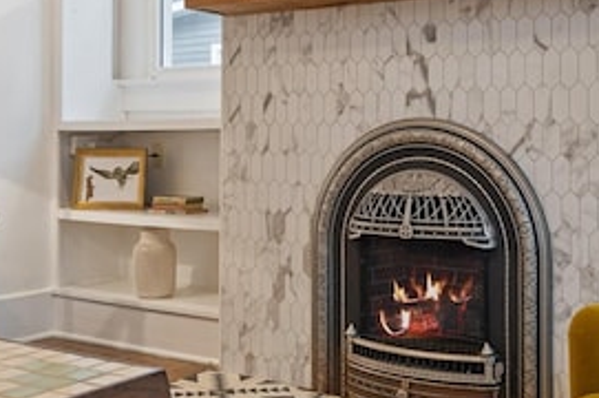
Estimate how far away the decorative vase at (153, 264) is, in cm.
369.3
